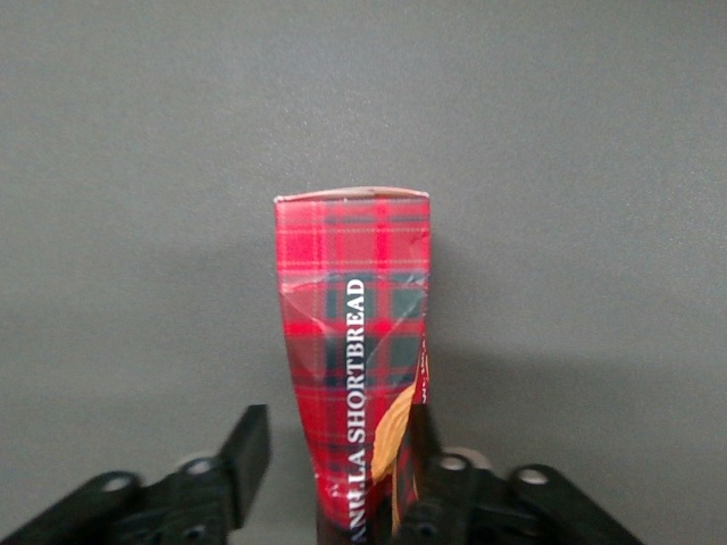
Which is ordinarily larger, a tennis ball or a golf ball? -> A tennis ball
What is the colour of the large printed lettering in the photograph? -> White
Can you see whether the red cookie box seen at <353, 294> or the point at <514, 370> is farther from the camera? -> the point at <514, 370>
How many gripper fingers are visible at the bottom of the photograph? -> Two gripper fingers are visible.
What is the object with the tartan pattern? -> A box of shortbread
